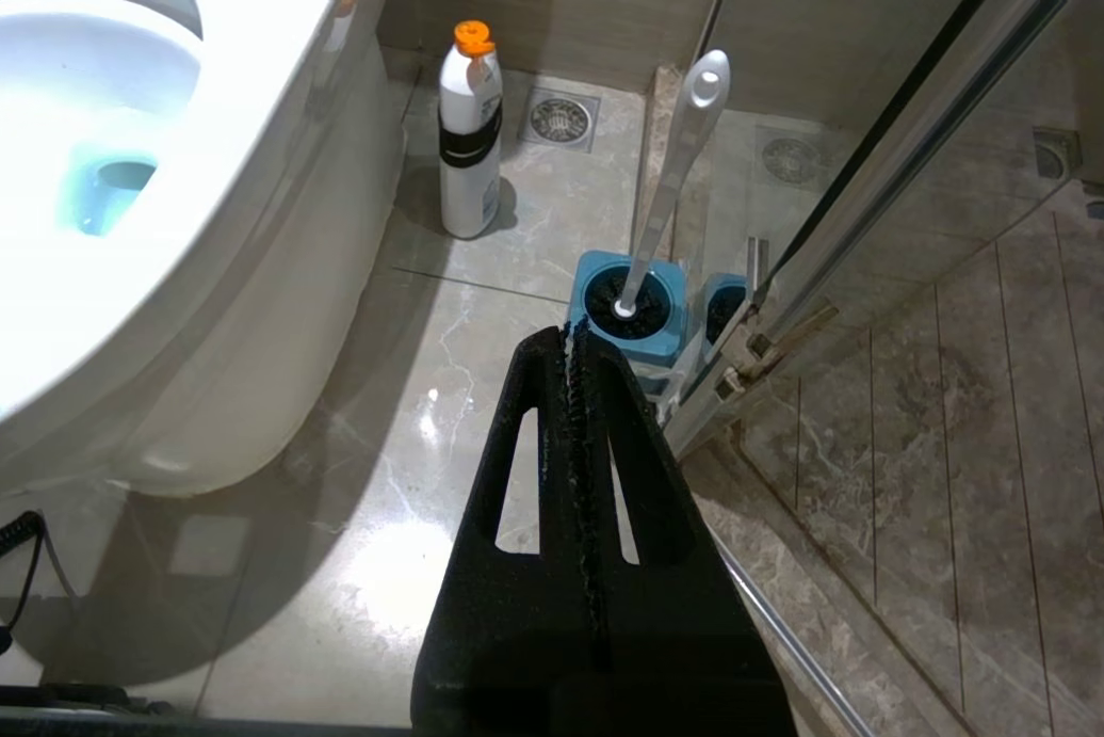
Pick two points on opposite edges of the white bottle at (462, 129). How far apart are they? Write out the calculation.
Real span ~ 6.3 cm
Endpoints: (439, 129), (499, 129)
Span in the image = 499 - 439 = 60 px
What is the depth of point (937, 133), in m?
0.261
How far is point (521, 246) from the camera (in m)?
0.852
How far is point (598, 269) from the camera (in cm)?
63.4
